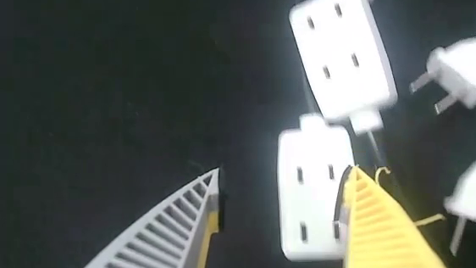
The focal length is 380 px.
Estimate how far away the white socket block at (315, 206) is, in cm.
13.9
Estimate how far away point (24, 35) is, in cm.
22.1
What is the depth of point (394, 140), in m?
0.153
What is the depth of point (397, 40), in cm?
16.3
